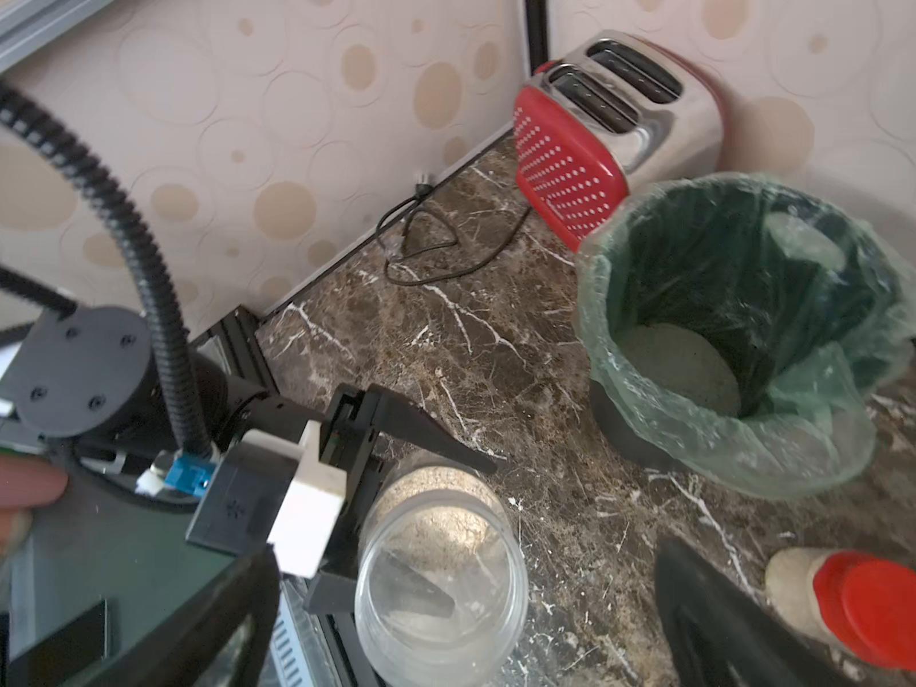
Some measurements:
How much farther forward along the tool axis is the loose liner at pixel (810, 451) than the fingertips? Roughly is fine. Reply in plain English. The along-axis distance from the fingertips to the loose liner at pixel (810, 451) works out to 11 centimeters.
How far do I need to slide sideways to line up with the loose liner at pixel (810, 451)? Roughly is fine. Reply in plain English. The side-to-side move that centers the gripper on the loose liner at pixel (810, 451) is 20 centimeters to the right.
